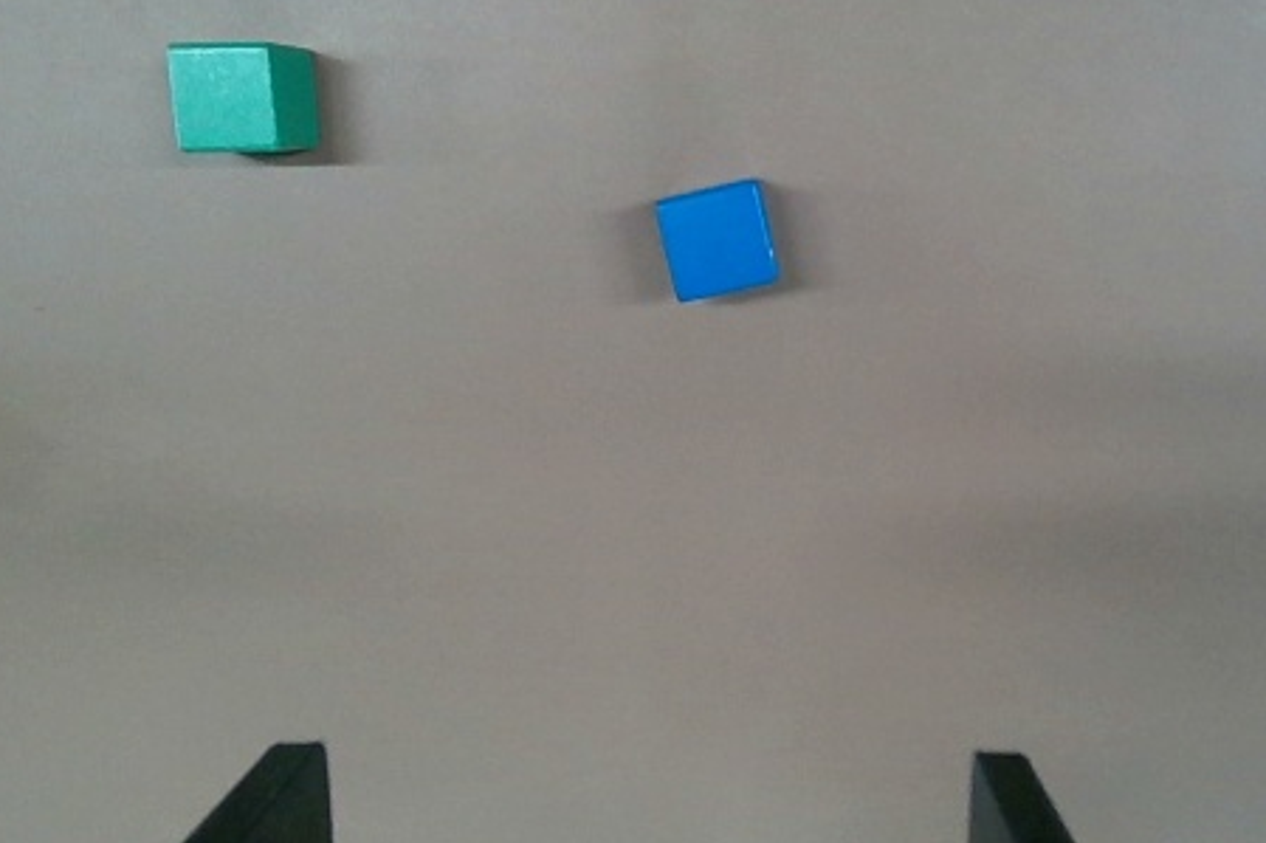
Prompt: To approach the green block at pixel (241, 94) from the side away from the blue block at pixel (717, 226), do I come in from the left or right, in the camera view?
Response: left

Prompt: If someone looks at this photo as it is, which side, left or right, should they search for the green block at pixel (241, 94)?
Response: left

